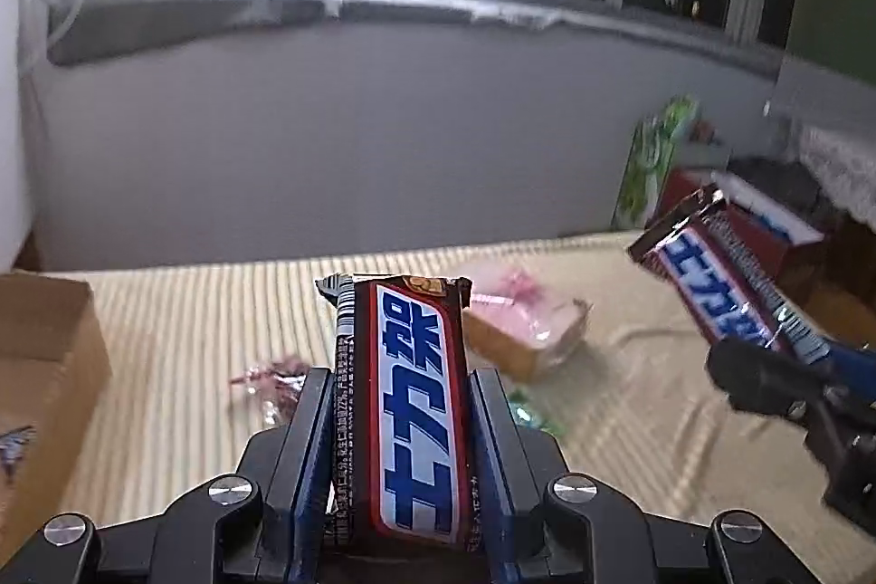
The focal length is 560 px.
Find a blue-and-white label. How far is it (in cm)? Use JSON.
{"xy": [420, 462], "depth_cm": 9.4}
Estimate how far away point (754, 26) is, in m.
1.847
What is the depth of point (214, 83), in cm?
76.3
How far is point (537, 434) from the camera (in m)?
0.094
